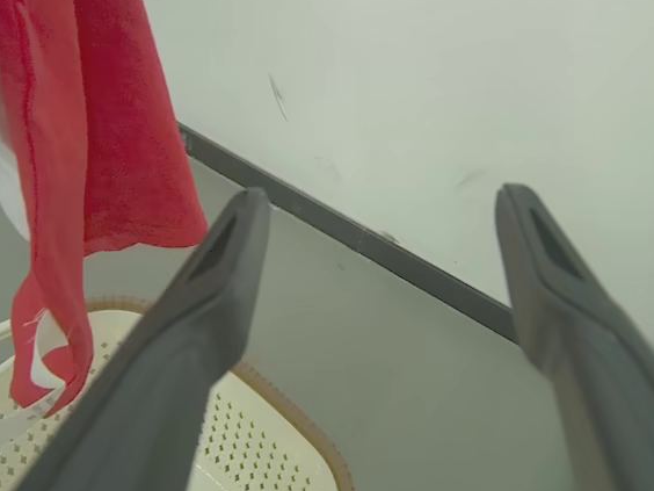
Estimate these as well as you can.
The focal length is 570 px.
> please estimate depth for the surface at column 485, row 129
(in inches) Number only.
21.1
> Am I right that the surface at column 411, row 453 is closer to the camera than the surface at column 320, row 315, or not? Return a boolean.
true
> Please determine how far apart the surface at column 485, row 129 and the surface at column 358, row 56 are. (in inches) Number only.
6.0
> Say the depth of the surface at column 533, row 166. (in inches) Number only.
20.8
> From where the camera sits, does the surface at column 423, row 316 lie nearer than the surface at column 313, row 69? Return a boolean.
false
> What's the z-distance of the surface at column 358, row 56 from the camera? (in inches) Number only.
22.6
